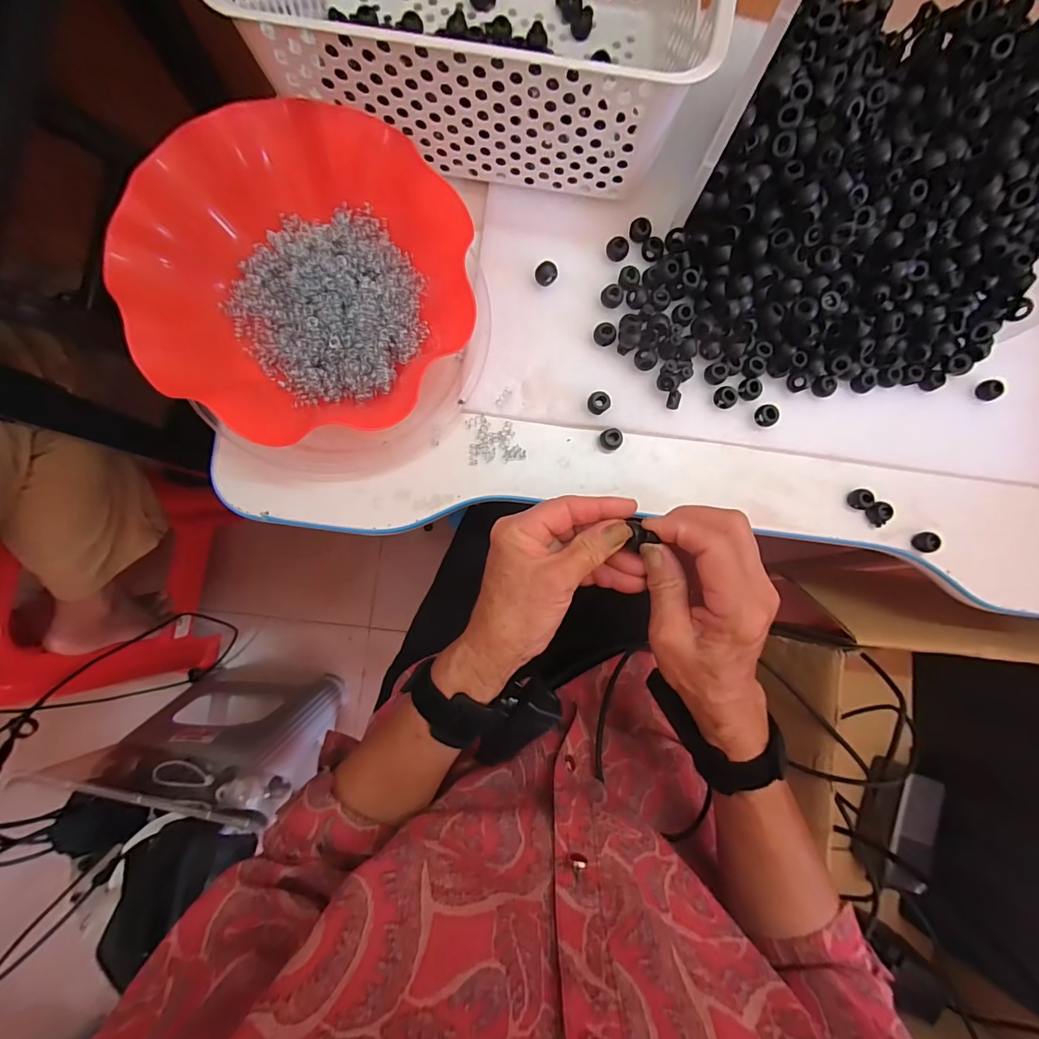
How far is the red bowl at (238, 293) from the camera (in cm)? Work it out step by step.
Edges: (102, 272), (466, 272)
Real size: about 25.7 cm
Size in pixels = 466 - 102 = 364 px
Focal length: about 440 px
Depth = focal length * real size / size in pixels = 440 * 25.7 / 364 = 31.1 cm
